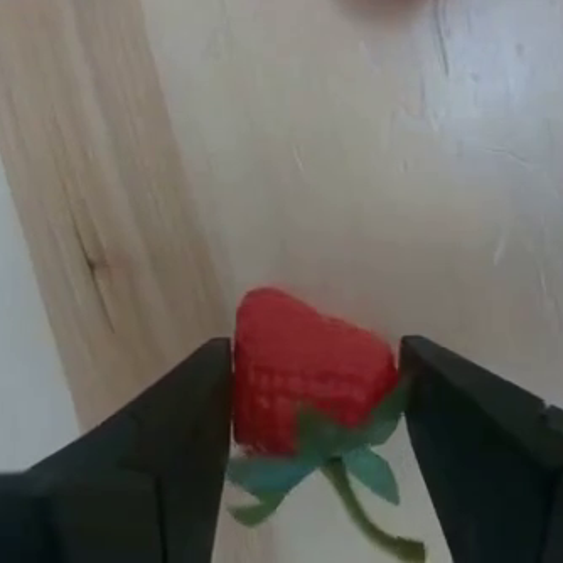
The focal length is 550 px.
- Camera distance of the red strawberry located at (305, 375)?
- ~9.8cm
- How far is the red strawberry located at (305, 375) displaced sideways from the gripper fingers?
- 0.3cm left
